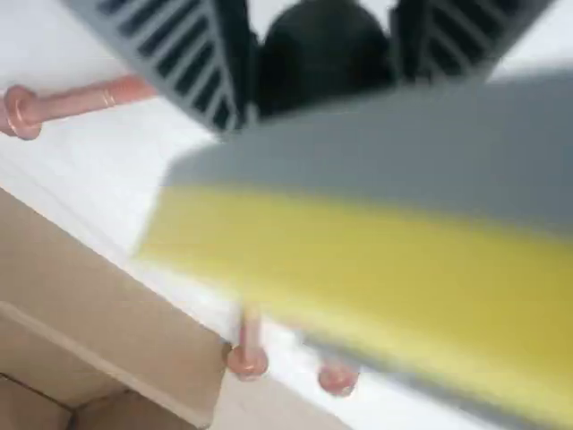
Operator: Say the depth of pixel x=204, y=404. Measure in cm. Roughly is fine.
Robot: 23 cm
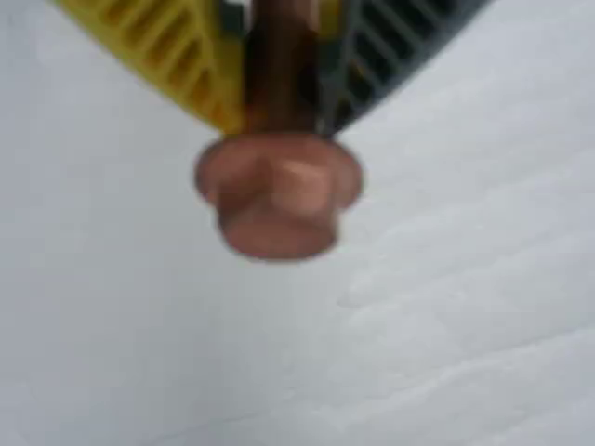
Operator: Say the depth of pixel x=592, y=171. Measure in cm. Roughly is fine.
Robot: 27 cm
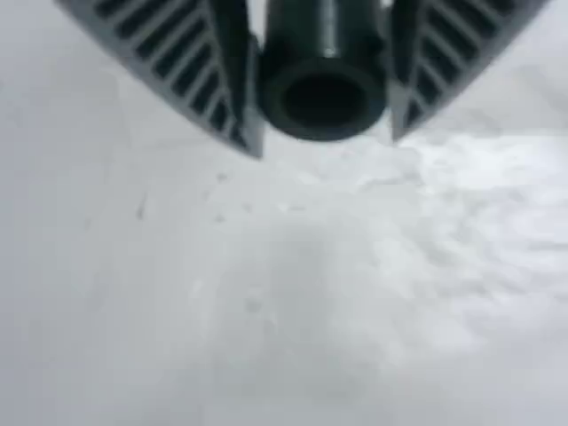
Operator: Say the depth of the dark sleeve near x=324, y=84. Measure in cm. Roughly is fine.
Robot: 10 cm
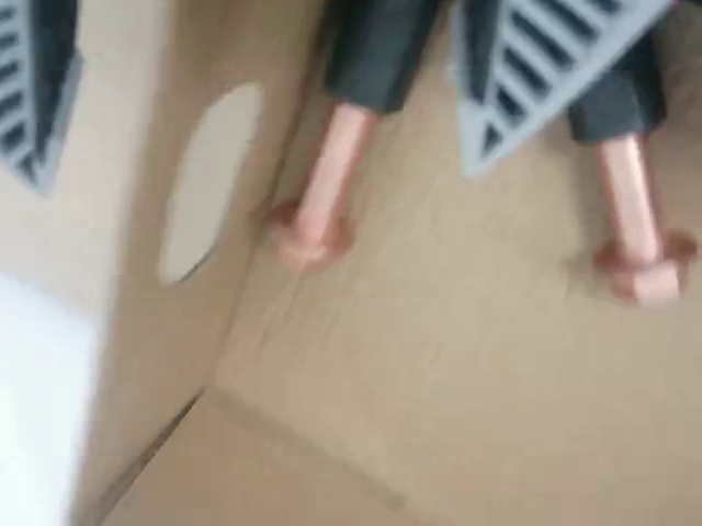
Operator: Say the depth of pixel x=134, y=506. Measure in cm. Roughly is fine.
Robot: 17 cm
